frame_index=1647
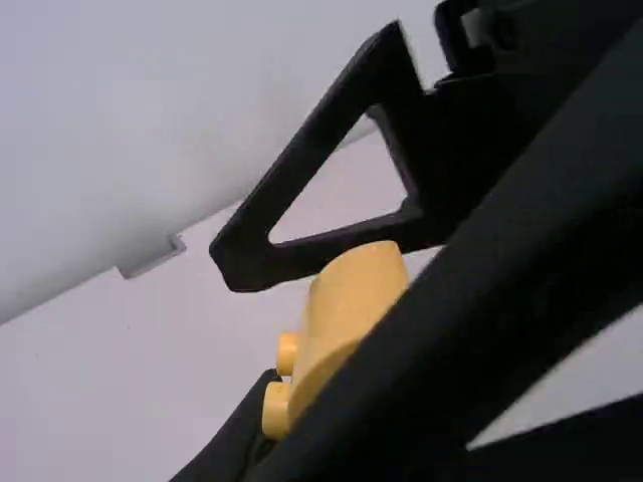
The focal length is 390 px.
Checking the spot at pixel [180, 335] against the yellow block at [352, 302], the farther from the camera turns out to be the spot at pixel [180, 335].
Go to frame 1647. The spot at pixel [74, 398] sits 29 cm from the camera.
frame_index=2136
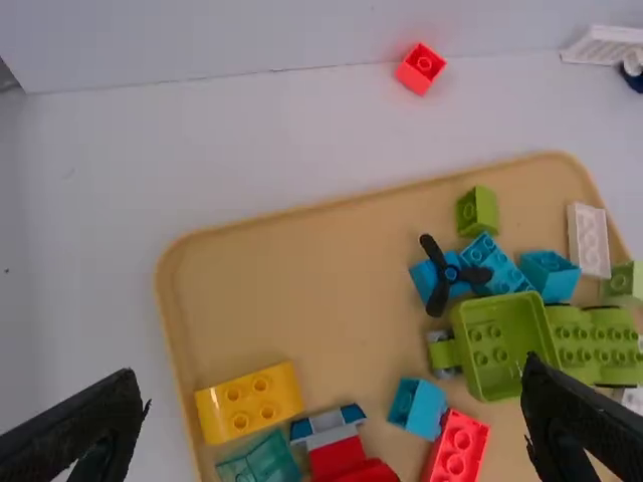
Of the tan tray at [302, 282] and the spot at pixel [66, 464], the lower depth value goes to the spot at pixel [66, 464].
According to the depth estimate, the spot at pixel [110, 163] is 28 cm from the camera.
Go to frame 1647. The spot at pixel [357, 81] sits 10 cm from the camera.
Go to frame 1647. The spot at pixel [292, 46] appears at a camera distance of 44 cm.
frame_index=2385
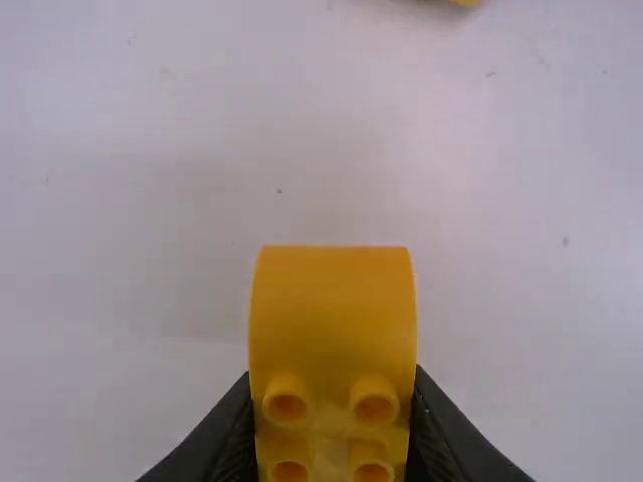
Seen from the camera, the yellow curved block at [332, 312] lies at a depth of 7 cm.
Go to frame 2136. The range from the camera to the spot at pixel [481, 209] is 30 cm.
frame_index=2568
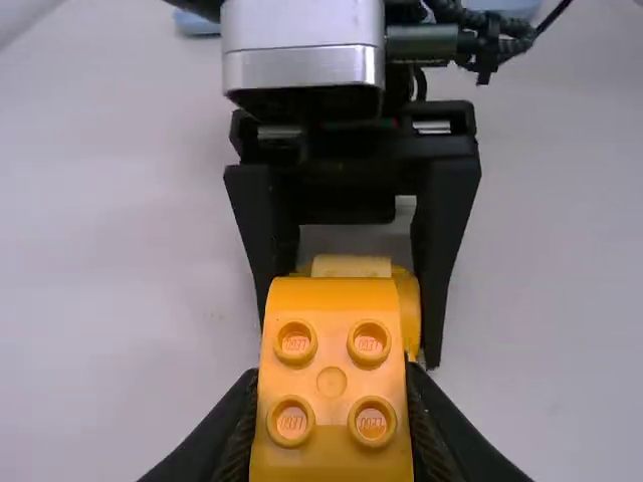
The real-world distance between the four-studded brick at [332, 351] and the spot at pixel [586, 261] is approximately 17 cm.
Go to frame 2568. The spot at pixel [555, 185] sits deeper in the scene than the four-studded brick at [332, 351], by 15 cm.
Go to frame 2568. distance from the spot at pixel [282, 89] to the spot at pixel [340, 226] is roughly 13 cm
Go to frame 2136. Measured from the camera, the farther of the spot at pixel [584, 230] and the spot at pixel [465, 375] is the spot at pixel [584, 230].
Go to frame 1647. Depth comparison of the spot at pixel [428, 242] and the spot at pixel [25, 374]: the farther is the spot at pixel [25, 374].
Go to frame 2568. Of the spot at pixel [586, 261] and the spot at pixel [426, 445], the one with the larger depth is the spot at pixel [586, 261].
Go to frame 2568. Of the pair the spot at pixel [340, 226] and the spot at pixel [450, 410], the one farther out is the spot at pixel [340, 226].
